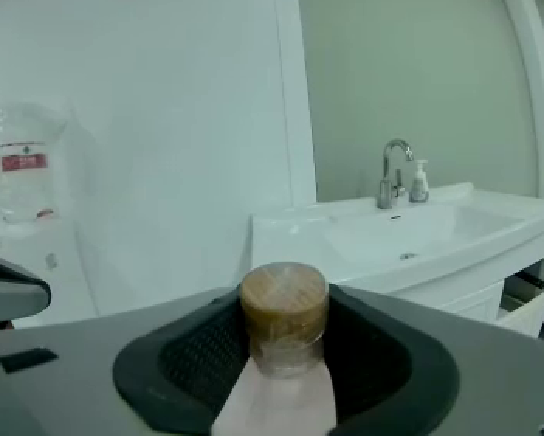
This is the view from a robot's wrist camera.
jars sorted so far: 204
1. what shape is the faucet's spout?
it curves up and over like a hook.
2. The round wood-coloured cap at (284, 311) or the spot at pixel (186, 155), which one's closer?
The round wood-coloured cap at (284, 311)
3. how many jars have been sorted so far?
204 jars
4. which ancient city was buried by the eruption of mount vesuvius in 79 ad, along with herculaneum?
pompeii
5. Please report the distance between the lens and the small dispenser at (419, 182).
81.2 cm
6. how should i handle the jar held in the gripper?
hold it firmly but gently around its clear body and keep it upright, since it might be breakable.
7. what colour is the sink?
white
